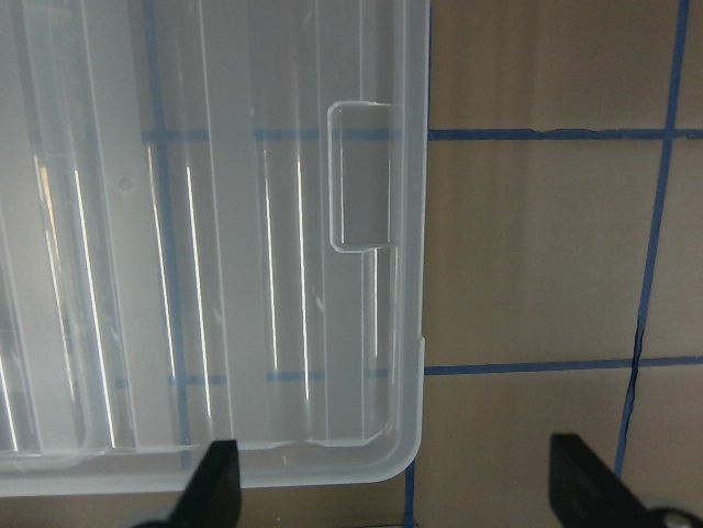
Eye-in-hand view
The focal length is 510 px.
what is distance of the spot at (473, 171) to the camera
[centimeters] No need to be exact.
48
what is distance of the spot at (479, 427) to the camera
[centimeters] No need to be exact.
55
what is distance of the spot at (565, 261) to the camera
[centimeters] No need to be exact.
51
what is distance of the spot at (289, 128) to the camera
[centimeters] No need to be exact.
45
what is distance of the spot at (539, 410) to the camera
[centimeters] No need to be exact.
56
